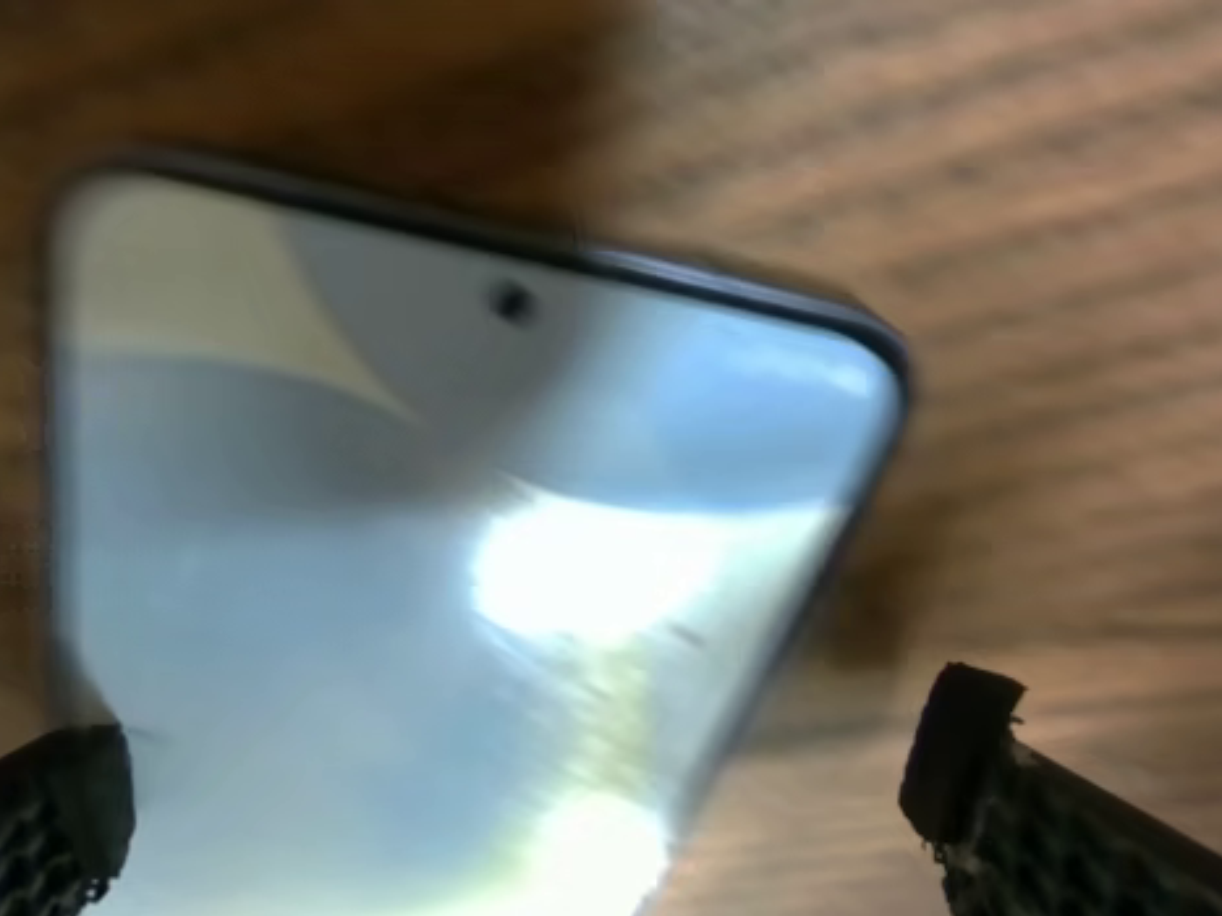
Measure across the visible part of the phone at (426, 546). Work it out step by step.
Actual size ≈ 8.5 cm
Edges: (51, 546), (838, 546)
Apparent size = 838 - 51 = 787 px
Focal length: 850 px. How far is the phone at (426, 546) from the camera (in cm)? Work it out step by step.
Distance from the camera = focal length · actual size / apparent size = 850 · 8.5 / 787 = 9.2 cm
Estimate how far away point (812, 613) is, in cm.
9.9
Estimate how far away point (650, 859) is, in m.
0.122
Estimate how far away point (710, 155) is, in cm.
7.2
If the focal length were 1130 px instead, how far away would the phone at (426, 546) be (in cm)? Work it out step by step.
Distance from the camera = focal length · actual size / apparent size = 1130 · 8.5 / 787 = 12.2 cm
